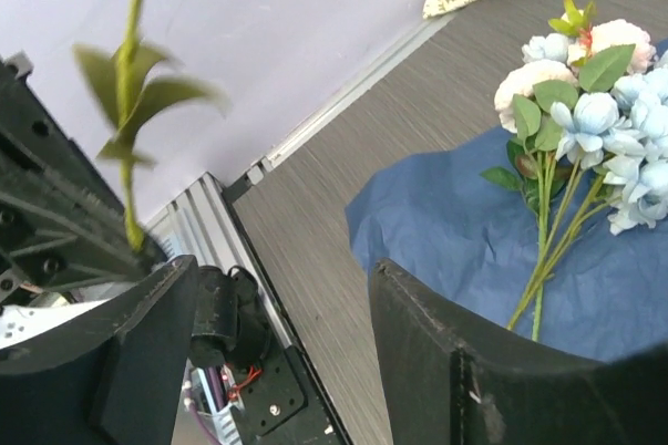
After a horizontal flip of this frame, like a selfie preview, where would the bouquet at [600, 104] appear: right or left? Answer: Left.
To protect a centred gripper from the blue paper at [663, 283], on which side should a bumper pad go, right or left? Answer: Right.
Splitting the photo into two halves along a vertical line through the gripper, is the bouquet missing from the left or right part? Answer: Left.
